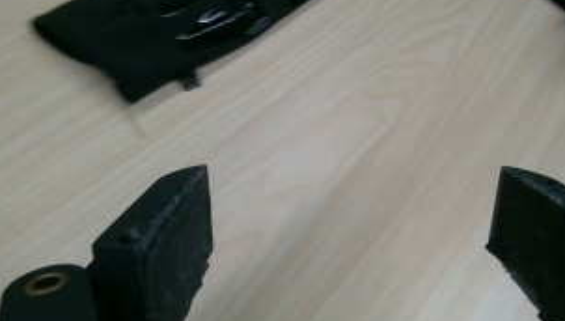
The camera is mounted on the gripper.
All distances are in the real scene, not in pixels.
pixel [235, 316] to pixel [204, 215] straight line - 0.116 meters
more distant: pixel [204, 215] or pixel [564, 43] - Pixel [564, 43]
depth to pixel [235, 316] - 0.192 meters
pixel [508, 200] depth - 0.089 meters
